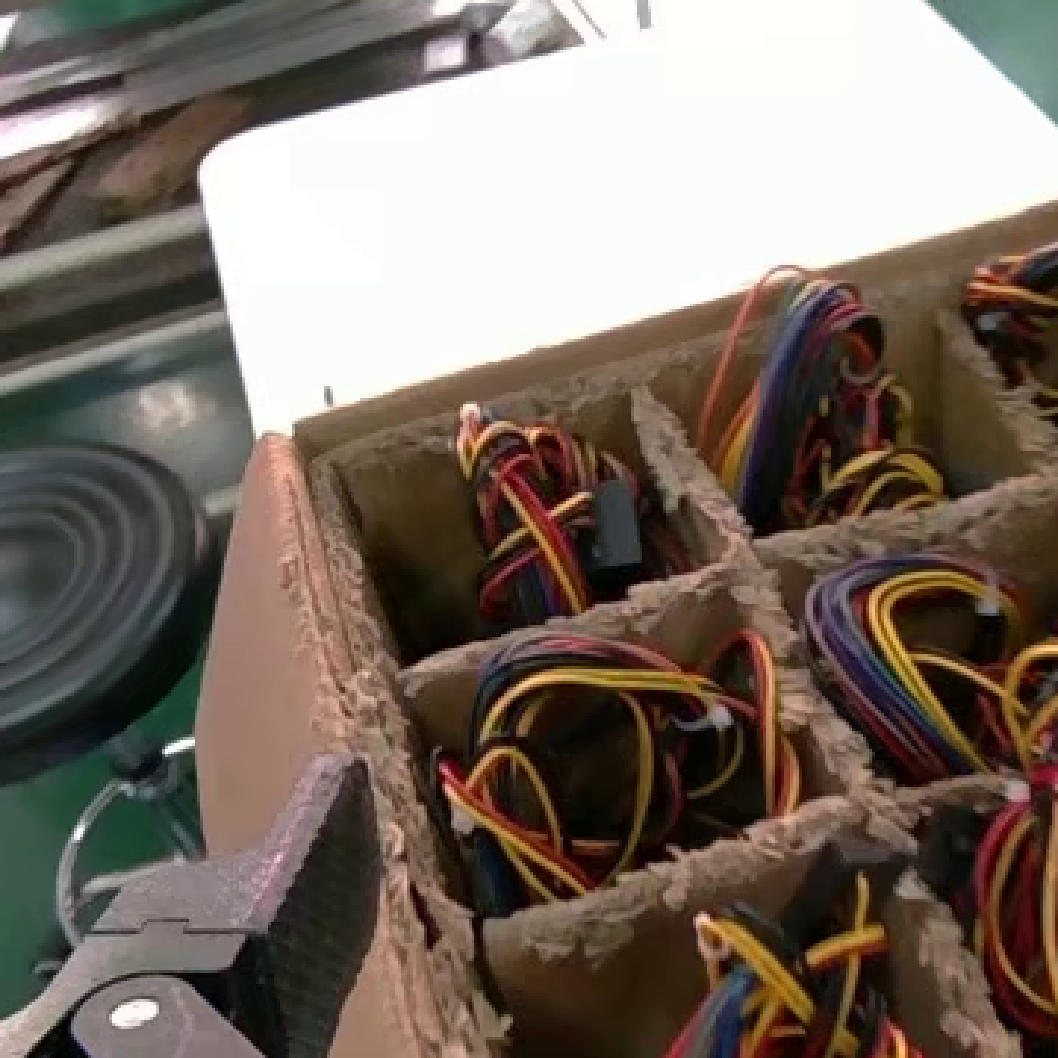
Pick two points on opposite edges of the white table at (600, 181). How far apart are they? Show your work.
True size ≈ 58.1 cm
Edges: (222, 293), (994, 65)
Size in pixels = √((994 − 222)² + (293 − 65)²) = 805 px
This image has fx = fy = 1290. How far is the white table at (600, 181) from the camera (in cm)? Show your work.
Depth = focal length × true size ÷ size in pixels = 1290 × 58.1 ÷ 805 = 93.1 cm
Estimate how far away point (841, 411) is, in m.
0.35
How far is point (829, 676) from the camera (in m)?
0.29
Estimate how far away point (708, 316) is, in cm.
35.6
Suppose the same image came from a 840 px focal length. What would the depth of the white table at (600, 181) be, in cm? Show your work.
Depth = focal length × true size ÷ size in pixels = 840 × 58.1 ÷ 805 = 60.6 cm
